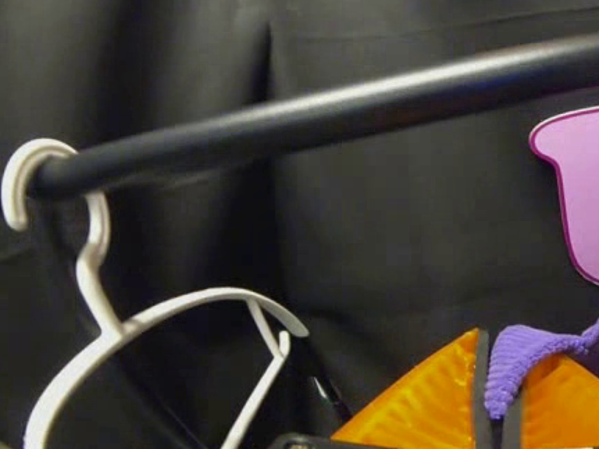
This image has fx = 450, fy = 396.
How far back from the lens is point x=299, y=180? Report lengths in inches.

20.6 inches

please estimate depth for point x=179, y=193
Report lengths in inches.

16.8 inches

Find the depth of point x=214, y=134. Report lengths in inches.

5.1 inches

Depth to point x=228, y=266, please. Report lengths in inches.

19.0 inches

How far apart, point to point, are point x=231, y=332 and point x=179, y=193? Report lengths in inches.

6.8 inches

